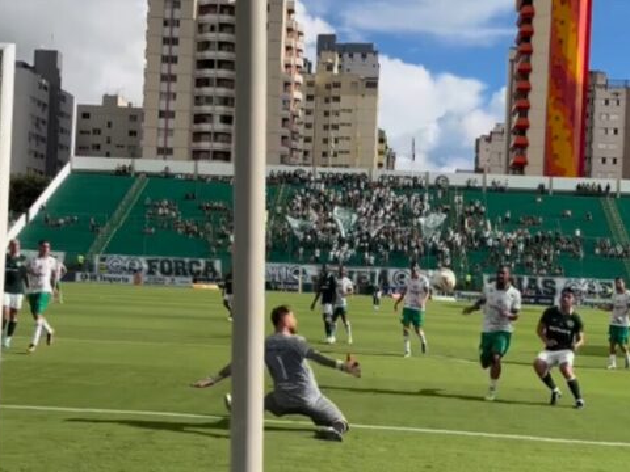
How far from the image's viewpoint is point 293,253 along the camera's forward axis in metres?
72.6

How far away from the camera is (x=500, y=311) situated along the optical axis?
17.4 m

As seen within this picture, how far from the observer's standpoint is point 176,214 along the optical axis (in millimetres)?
78062

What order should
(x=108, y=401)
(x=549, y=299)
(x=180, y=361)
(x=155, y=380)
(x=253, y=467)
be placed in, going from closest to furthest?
(x=253, y=467) → (x=108, y=401) → (x=155, y=380) → (x=180, y=361) → (x=549, y=299)

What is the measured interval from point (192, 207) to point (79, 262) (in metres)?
14.1

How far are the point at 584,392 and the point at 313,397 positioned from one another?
8.40 meters

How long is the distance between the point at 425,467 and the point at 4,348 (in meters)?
12.8

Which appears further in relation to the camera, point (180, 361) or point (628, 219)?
point (628, 219)

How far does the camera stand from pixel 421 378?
63.7ft

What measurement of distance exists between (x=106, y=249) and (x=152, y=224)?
5.52 metres

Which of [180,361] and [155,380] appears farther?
[180,361]

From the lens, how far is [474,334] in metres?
33.4

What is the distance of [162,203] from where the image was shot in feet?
262

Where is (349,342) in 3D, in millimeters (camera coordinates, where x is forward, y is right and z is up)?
(26984, 933, -2870)

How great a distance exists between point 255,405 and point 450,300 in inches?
2282

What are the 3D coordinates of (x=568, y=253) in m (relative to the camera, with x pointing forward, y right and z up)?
(73.50, 18.56, -1.29)

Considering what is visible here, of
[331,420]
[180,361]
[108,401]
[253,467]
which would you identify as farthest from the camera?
[180,361]

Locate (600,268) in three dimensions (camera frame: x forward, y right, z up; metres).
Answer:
(71.31, 20.24, -2.28)

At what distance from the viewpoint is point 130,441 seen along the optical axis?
11227mm

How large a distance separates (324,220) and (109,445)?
67.1 m

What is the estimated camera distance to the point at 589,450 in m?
12.3

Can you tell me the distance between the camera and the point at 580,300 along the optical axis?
2564 inches

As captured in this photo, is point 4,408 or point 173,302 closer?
point 4,408
